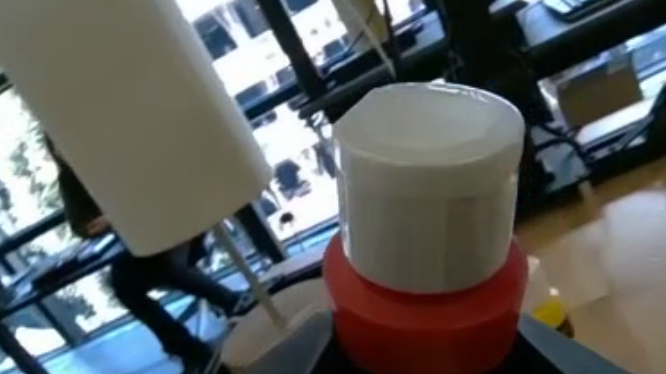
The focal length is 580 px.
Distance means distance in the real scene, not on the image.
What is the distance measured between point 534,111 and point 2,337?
8.890 ft

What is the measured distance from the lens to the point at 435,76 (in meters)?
1.018

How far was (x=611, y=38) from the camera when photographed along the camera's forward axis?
36.41 inches

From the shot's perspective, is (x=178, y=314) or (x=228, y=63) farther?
(x=228, y=63)

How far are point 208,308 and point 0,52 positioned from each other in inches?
105.66

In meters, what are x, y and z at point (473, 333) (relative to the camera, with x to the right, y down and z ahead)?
(0.021, 0.021, 0.082)

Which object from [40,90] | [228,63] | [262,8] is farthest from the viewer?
[228,63]

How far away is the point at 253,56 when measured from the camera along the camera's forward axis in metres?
3.311

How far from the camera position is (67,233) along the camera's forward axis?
3.694 metres

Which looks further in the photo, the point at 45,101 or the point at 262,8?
the point at 262,8

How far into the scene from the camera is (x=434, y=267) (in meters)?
0.080

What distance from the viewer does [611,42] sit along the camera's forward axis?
92.6 cm

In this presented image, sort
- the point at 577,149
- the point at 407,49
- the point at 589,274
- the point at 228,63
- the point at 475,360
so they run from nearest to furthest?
the point at 475,360, the point at 589,274, the point at 577,149, the point at 407,49, the point at 228,63

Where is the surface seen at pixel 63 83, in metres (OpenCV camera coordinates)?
(-0.215, -0.082, 0.484)

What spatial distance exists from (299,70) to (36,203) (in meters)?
3.067

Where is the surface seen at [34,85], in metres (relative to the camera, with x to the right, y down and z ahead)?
(-0.240, -0.081, 0.488)

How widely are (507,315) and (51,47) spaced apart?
477mm

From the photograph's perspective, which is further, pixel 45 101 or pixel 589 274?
pixel 45 101

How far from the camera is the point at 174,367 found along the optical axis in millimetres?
2952

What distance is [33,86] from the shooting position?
19.26 inches

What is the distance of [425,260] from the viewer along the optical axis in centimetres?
7.9

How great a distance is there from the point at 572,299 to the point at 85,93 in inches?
16.66

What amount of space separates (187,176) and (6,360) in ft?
13.658
